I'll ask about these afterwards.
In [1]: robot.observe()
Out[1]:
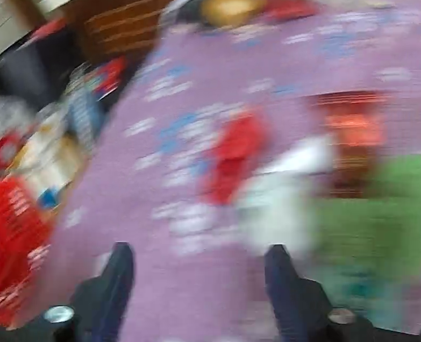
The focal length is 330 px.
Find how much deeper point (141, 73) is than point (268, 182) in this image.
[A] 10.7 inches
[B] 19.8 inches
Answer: A
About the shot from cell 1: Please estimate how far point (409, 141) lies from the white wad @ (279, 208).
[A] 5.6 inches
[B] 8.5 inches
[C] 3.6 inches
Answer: A
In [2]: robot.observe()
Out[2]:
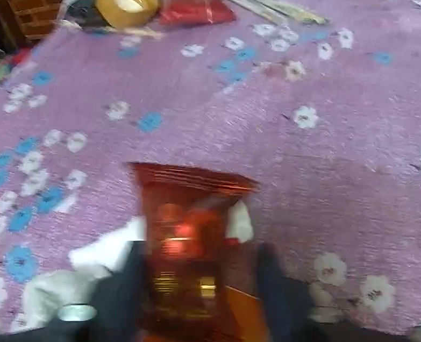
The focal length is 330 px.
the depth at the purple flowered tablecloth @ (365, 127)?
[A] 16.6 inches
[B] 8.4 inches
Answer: B
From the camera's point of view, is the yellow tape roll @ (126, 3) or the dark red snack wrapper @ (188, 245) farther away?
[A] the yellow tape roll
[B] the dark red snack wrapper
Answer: A
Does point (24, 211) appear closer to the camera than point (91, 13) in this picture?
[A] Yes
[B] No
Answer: A
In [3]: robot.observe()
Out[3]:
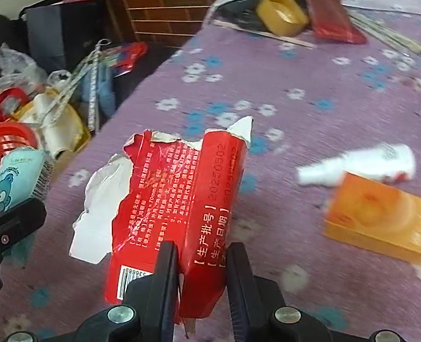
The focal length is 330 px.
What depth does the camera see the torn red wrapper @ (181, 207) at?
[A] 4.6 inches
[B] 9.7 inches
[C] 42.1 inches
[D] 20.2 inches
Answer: A
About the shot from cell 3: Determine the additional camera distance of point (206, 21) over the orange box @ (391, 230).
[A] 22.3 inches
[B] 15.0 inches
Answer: B
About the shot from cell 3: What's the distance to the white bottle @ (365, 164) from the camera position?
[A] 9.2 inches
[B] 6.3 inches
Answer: A
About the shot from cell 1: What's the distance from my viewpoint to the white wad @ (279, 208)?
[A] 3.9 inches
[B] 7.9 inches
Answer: B
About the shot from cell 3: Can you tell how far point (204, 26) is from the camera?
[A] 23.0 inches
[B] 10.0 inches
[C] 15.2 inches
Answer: A
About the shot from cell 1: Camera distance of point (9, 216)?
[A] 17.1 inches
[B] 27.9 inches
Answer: A
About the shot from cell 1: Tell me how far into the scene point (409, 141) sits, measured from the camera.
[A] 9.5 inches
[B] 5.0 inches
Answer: A
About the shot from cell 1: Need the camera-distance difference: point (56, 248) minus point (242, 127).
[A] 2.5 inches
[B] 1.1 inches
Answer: A
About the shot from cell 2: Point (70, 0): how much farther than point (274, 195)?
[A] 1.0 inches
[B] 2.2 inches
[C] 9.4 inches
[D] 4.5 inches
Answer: C
